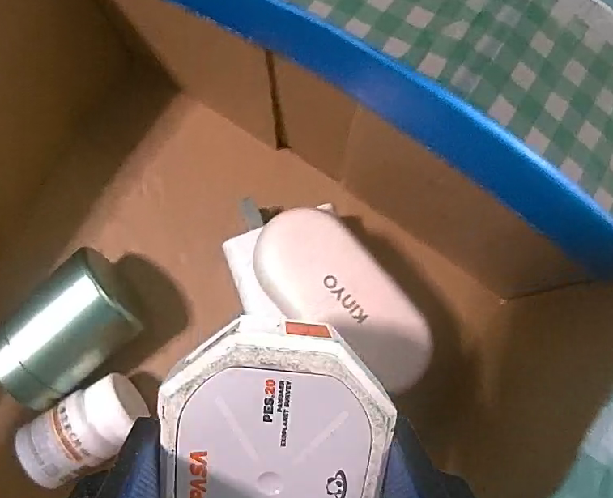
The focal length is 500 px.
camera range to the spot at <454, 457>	156 millimetres
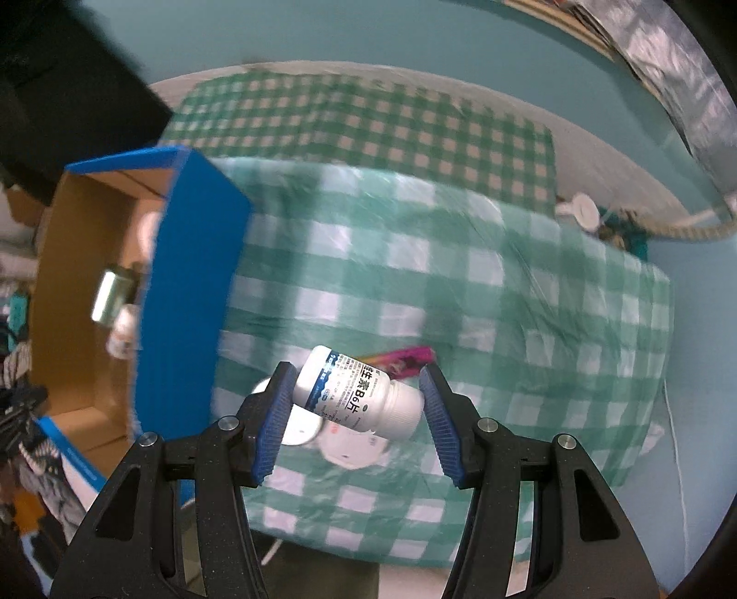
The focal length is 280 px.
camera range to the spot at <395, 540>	211 millimetres
